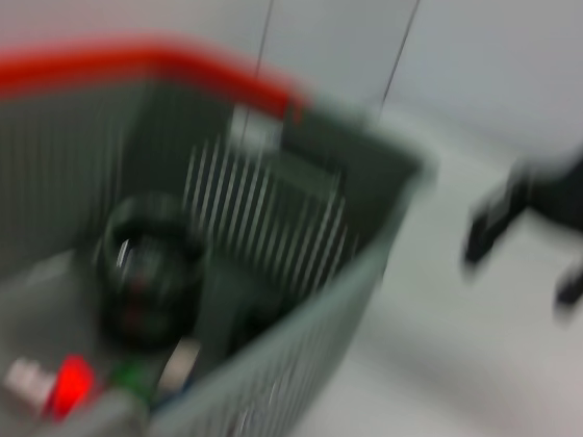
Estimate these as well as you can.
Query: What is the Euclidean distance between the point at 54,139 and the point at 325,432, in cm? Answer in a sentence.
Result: A straight line from the point at 54,139 to the point at 325,432 would be 28.6 centimeters long.
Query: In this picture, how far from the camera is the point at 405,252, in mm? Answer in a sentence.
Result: From the viewpoint of this photo, the point at 405,252 is 708 millimeters away.
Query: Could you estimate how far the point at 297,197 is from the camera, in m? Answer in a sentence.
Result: The range from the camera to the point at 297,197 is 0.489 meters.
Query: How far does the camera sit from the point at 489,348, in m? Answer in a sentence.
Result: The point at 489,348 appears at a camera distance of 0.592 meters.
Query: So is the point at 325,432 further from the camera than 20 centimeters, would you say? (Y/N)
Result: Y.
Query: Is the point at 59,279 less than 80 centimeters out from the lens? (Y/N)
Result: Y.
